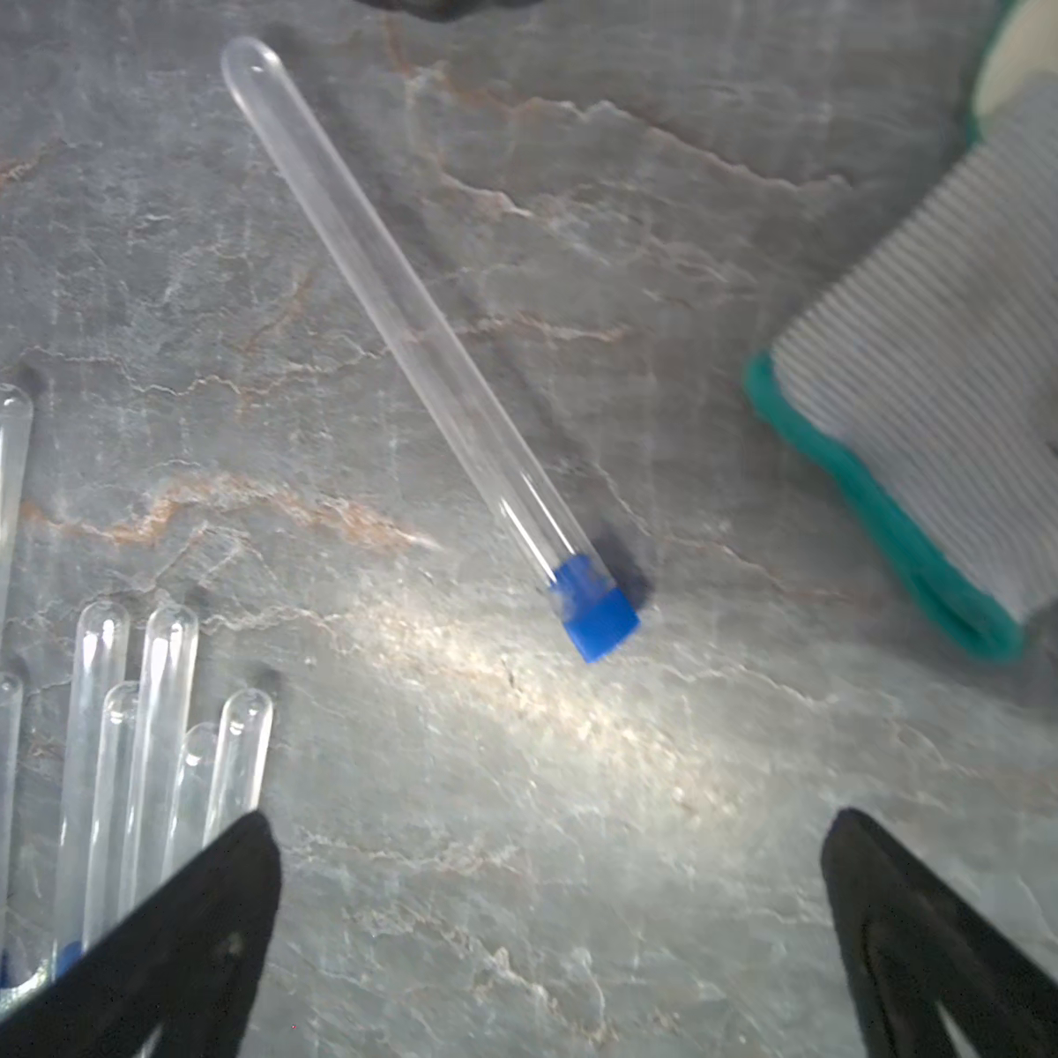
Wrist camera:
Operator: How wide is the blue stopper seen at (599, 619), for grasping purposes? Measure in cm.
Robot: 1.4 cm
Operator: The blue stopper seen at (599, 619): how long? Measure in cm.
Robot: 2.1 cm
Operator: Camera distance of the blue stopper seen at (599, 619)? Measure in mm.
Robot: 133 mm
